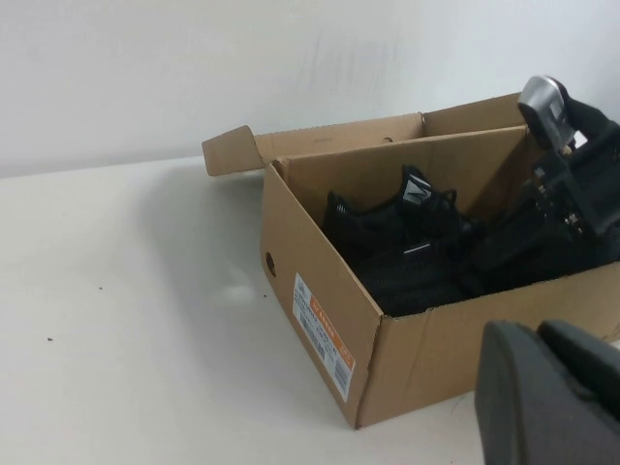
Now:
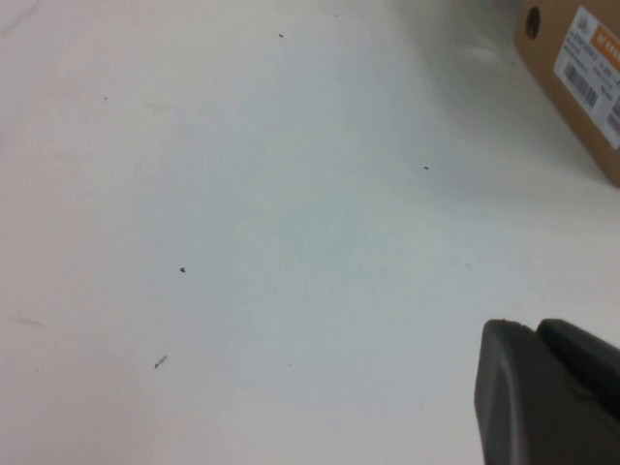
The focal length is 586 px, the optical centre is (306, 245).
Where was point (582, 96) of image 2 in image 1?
[315, 346]
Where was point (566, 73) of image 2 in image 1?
[301, 320]
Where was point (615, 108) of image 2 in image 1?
[337, 369]
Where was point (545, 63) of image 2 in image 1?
[287, 303]
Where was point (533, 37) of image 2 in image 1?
[274, 274]
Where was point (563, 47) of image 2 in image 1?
[294, 299]
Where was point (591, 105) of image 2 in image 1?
[322, 356]
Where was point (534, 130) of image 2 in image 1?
[286, 381]
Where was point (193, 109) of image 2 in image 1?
out of view
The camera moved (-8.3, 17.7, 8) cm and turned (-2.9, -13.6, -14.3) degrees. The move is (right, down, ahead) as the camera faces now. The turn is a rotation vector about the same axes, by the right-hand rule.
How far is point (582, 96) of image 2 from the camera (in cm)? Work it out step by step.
Same point in image 1: (315, 346)
Lens distortion: small
With the camera's turn undone = (315, 346) rotated by (2.9, 13.6, 14.3) degrees = (433, 335)
Shift in y = 335 - 96 = 239 px
Pixels from centre = 335 - 245 = 90 px
Depth = (focal length × move down - pixels from centre × move ahead) / shift = (586 × 17.7 - 90 × 8) / 239 = (10372.2 - 720) / 239 = 9652.2 / 239 = 40.4 cm
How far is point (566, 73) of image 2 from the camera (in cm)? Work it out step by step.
Same point in image 1: (301, 320)
Lens distortion: small
With the camera's turn undone = (301, 320) rotated by (2.9, 13.6, 14.3) degrees = (425, 305)
Shift in y = 305 - 73 = 232 px
Pixels from centre = 305 - 245 = 60 px
Depth = (focal length × move down - pixels from centre × move ahead) / shift = (586 × 17.7 - 60 × 8) / 232 = (10372.2 - 480) / 232 = 9892.2 / 232 = 42.6 cm
